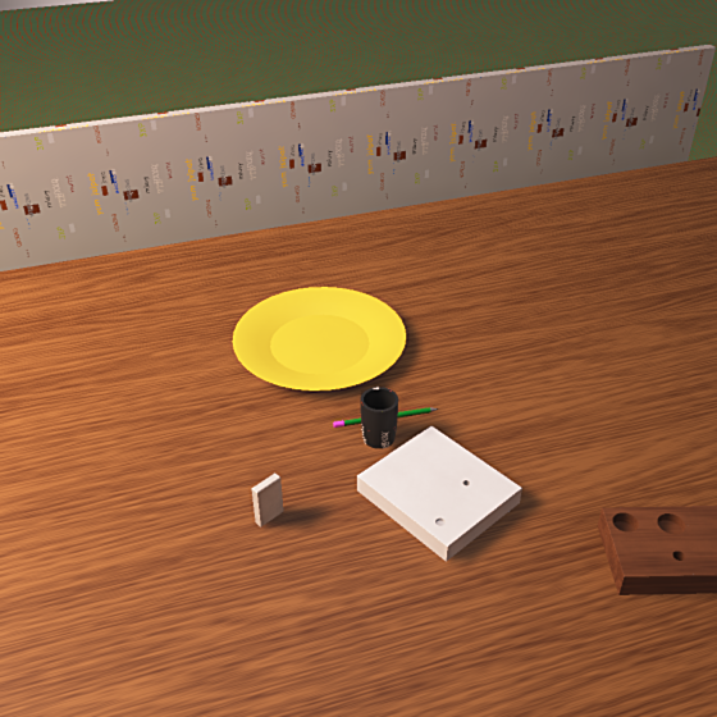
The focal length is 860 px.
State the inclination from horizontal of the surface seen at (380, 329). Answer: 17°
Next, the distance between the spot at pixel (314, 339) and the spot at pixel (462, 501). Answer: 15 inches
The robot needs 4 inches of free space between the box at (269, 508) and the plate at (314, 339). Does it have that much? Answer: yep
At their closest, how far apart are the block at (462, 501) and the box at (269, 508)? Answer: 4 inches
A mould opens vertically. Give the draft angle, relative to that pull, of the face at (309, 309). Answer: 73°
